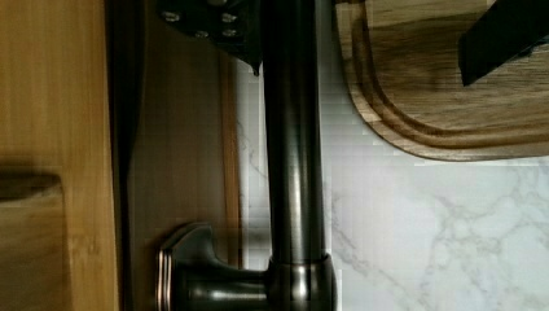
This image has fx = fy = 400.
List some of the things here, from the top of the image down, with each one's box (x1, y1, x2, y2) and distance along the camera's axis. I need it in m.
1. wooden cutting board: [335, 0, 549, 161], 0.207 m
2. dark bronze metal handle: [158, 0, 335, 311], 0.152 m

